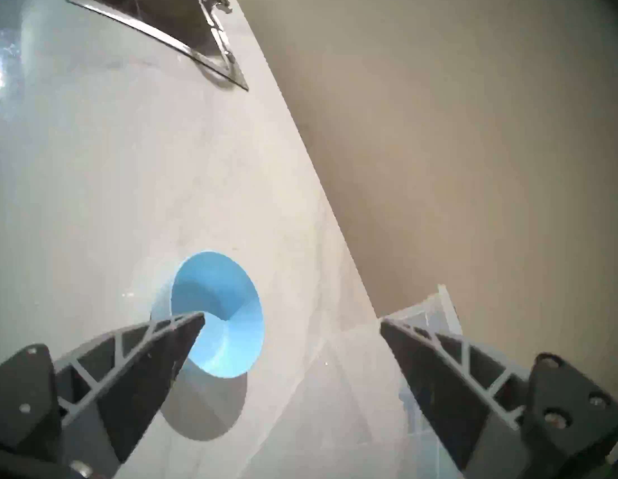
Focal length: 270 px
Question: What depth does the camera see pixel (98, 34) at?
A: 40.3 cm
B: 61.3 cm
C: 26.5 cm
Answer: C: 26.5 cm

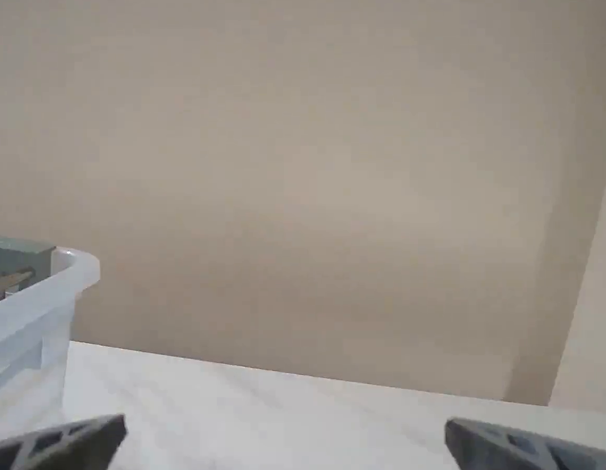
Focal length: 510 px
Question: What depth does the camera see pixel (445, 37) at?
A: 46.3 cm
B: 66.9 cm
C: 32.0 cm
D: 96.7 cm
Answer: D: 96.7 cm

